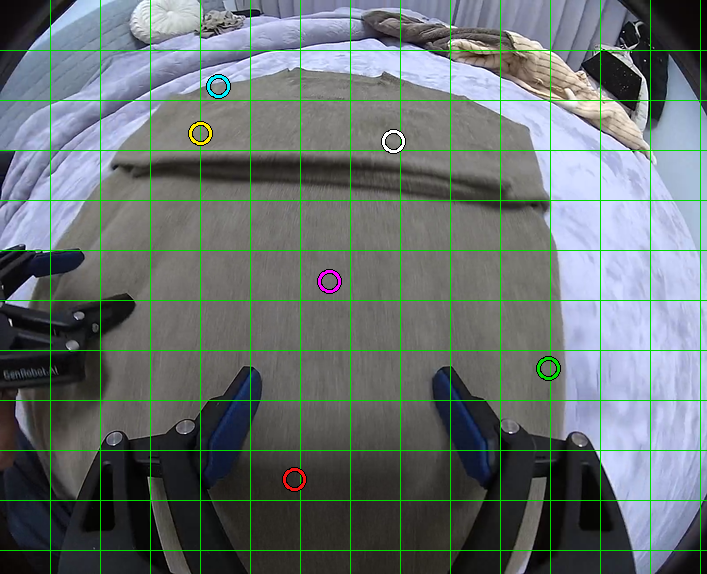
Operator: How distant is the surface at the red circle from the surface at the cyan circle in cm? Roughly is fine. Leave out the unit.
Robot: 44
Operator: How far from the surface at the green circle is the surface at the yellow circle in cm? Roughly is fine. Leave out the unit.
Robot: 34
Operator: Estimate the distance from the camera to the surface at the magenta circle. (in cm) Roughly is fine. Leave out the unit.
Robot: 13
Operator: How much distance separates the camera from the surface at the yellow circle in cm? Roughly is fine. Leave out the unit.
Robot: 21
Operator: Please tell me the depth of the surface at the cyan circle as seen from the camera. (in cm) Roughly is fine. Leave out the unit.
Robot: 26
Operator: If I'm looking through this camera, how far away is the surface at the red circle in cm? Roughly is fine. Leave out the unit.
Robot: 9
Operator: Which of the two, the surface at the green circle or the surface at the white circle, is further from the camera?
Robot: surface at the white circle
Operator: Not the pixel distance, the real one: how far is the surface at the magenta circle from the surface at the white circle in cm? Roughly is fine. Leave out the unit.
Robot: 14
